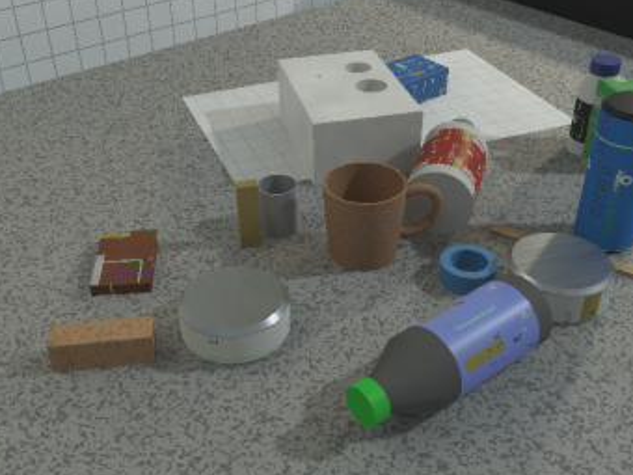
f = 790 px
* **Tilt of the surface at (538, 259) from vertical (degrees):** 90
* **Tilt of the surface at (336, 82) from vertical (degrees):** 90
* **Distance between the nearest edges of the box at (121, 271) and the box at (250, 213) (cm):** 7.5
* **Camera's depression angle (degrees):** 34
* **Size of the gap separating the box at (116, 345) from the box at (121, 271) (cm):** 6.1
